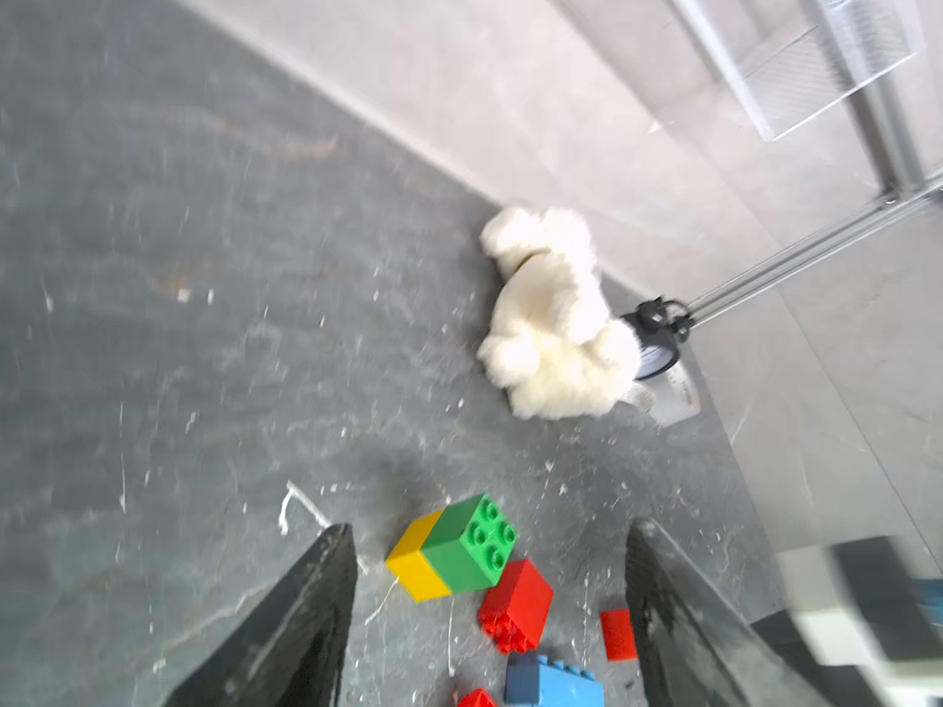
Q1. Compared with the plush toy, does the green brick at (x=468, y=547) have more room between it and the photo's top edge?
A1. Yes

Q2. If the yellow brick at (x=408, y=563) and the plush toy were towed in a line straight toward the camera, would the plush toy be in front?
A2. No

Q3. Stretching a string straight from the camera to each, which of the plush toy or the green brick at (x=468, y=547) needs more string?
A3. The plush toy

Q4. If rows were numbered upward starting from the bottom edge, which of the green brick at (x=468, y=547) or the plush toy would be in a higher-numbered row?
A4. The plush toy

